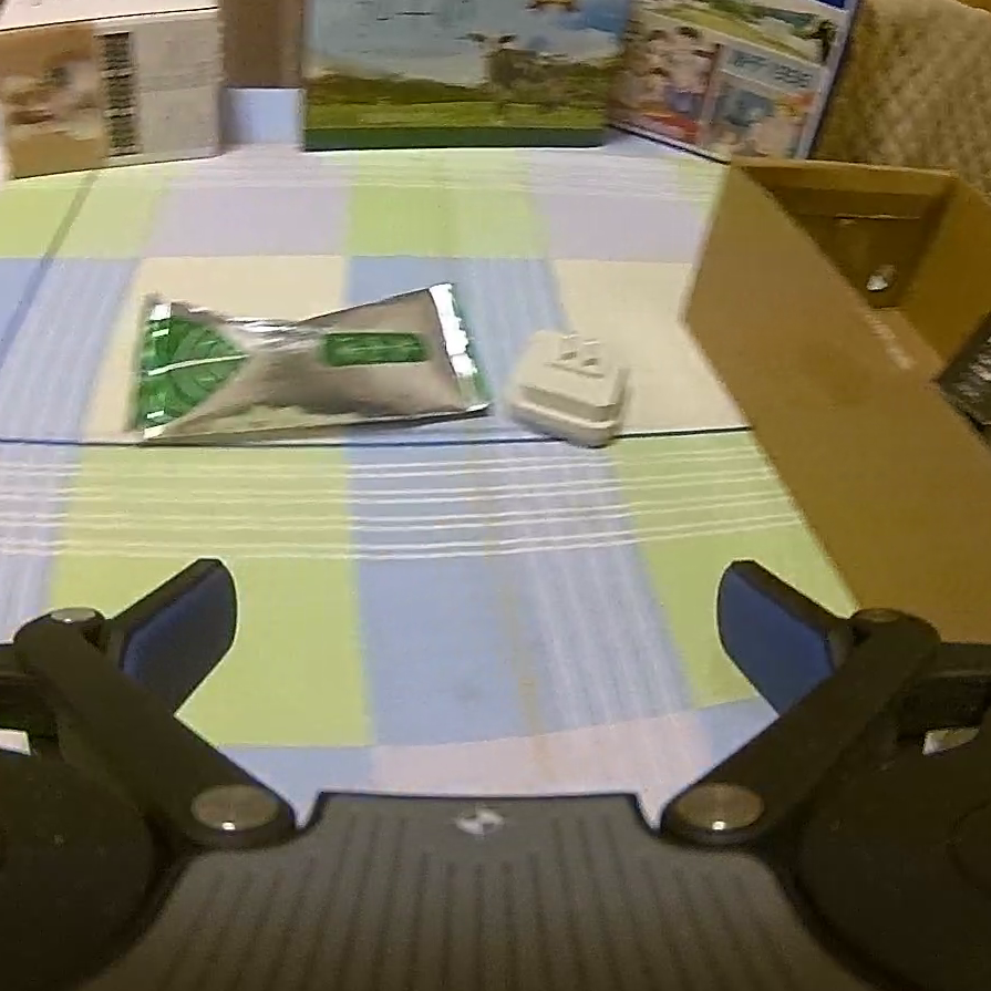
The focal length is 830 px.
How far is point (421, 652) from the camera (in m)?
0.35
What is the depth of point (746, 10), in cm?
66.1
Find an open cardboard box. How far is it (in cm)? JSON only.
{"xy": [888, 378], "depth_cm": 36.1}
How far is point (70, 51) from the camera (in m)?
0.53
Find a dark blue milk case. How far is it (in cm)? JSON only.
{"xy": [744, 1], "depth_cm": 65.5}
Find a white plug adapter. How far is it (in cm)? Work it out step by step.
Location: (569, 391)
Endpoints: (514, 368), (626, 405)
Size in the image = sqrt((626 - 514)**2 + (405 - 368)**2) = 118 px
Physical size ~ 6.6 cm
Distance = focal length * physical size / size in the image = 830 * 6.6 / 118 = 46.4 cm
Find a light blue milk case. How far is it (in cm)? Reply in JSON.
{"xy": [456, 29], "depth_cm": 62.5}
